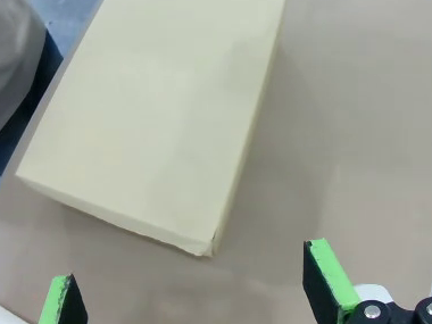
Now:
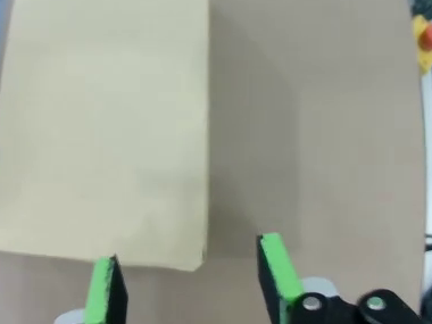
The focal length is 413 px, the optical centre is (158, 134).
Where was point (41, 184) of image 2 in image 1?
[85, 132]
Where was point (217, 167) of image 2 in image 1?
[246, 184]
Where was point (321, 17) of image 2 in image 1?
[373, 81]
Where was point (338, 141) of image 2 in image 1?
[364, 192]
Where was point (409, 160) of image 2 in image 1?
[427, 229]
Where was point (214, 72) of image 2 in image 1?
[266, 101]
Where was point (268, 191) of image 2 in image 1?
[287, 219]
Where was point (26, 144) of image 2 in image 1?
[84, 96]
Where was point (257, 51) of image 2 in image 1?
[309, 94]
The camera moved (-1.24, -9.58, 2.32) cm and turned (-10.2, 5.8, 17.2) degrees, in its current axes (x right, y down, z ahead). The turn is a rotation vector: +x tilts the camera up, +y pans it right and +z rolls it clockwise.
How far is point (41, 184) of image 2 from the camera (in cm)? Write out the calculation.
Match in image 1: (85, 132)
Lens distortion: small
Corrected for the turn = (85, 132) rotated by (10.2, -5.8, -17.2) degrees = (32, 87)
Disparity in y = 87 - 184 = -97 px
Pixels from centre = 87 - 134 = -47 px
Depth = (focal length * move down - pixels from centre * move ahead) / disparity = (413 * (-9.58) - (-47) * 2.32) / (-97) = (-3956.54 - (-109.04)) / (-97) = -3847.5 / (-97) = 39.7 cm
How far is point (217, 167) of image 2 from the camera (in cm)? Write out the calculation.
Match in image 1: (246, 184)
Lens distortion: small
Corrected for the turn = (246, 184) rotated by (10.2, -5.8, -17.2) degrees = (203, 89)
Disparity in y = 89 - 167 = -78 px
Pixels from centre = 89 - 134 = -45 px
Depth = (focal length * move down - pixels from centre * move ahead) / disparity = (413 * (-9.58) - (-45) * 2.32) / (-78) = (-3956.54 - (-104.4)) / (-78) = -3852.14 / (-78) = 49.4 cm
